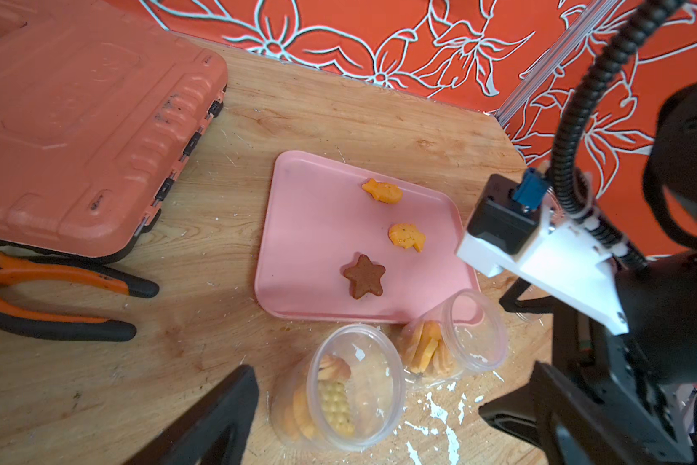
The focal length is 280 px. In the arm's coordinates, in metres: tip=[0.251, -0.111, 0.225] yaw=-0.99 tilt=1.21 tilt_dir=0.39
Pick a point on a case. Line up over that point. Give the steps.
Case: pixel (103, 95)
Spot straight below the gripper: (311, 417)
Error right in the image ≈ -0.224 m
Error up in the image ≈ 0.227 m
Image right, in the arm's axes = (cos(yaw), sin(yaw)) = (cos(-0.99), sin(-0.99)) = (0.549, -0.836)
Image up, in the arm's axes = (-sin(yaw), cos(yaw)) = (0.836, 0.549)
Move = error right × image right + error up × image up = -0.224 × (0.549, -0.836) + 0.227 × (0.836, 0.549) = (0.067, 0.312) m
Goal = tip + move = (0.251, -0.111) + (0.067, 0.312) = (0.318, 0.201) m
Distance to move = √(0.067² + 0.312²) = 0.319 m
Lined up to begin with (within 0.02 m)? 0.319 ≥ 0.02, so no
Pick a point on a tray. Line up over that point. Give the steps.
Tray: pixel (328, 223)
Spot straight below the gripper: (311, 417)
Error right in the image ≈ 0.012 m
Error up in the image ≈ 0.213 m
Image right, in the arm's axes = (cos(yaw), sin(yaw)) = (cos(-0.99), sin(-0.99)) = (0.549, -0.836)
Image up, in the arm's axes = (-sin(yaw), cos(yaw)) = (0.836, 0.549)
Move = error right × image right + error up × image up = 0.012 × (0.549, -0.836) + 0.213 × (0.836, 0.549) = (0.185, 0.107) m
Goal = tip + move = (0.251, -0.111) + (0.185, 0.107) = (0.436, -0.004) m
Distance to move = √(0.185² + 0.107²) = 0.214 m
Lined up to begin with (within 0.02 m)? 0.214 ≥ 0.02, so no
